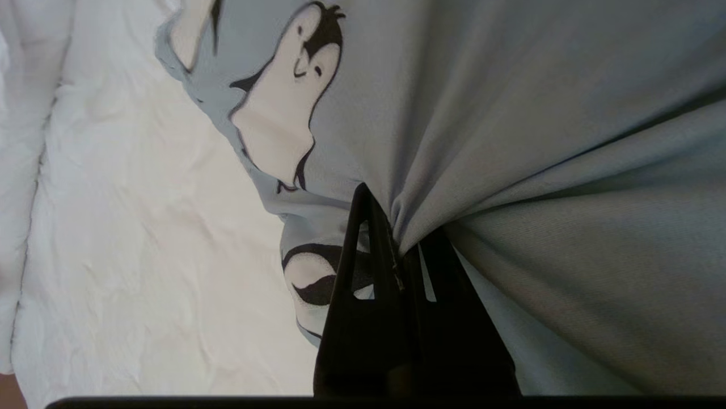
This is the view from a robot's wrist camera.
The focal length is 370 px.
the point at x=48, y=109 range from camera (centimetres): 72.0
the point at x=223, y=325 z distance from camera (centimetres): 56.1
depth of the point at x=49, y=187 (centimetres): 90.8
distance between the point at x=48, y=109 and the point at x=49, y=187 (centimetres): 28.8
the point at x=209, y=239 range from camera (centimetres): 55.8
